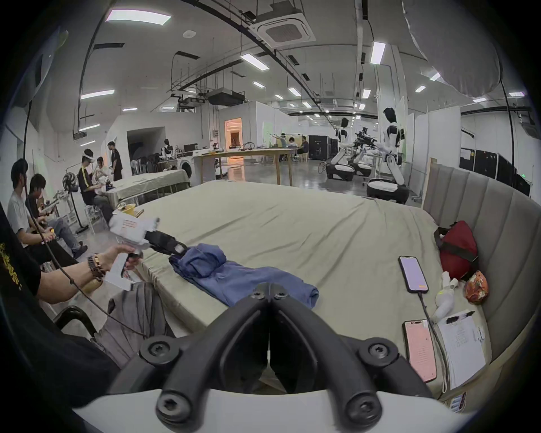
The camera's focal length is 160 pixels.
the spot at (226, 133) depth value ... 740.8 centimeters
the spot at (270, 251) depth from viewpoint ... 51.6 centimeters
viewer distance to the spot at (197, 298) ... 33.2 centimeters
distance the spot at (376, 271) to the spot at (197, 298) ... 49.8 centimeters
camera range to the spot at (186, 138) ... 656.3 centimeters
